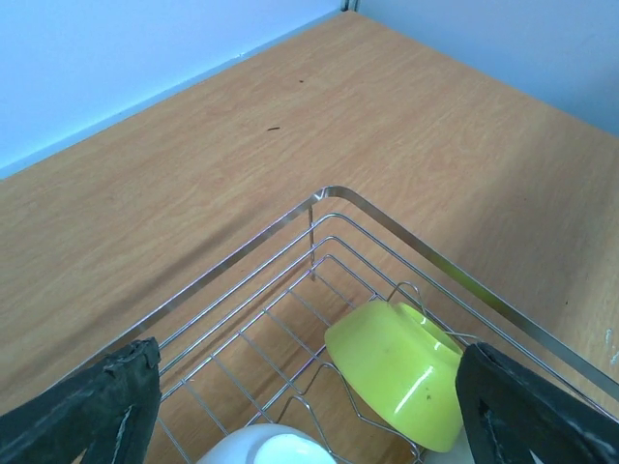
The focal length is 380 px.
depth to the point at (367, 23)	0.735 m
point-to-point distance the point at (617, 233)–the point at (371, 14)	0.597 m
farther object (the point at (423, 25) | the point at (617, 233))	The point at (423, 25)
the point at (371, 14) z distance from camera	0.773 m
the point at (299, 80) distance from lens	0.604 m
